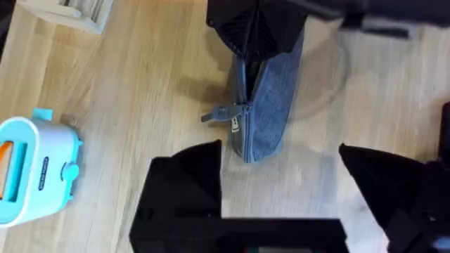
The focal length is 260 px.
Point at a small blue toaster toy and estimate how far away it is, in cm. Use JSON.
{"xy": [35, 169], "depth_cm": 31.5}
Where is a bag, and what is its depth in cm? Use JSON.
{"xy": [271, 105], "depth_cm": 31.3}
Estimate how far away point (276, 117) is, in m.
0.327
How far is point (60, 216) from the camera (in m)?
0.400
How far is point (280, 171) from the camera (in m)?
0.370
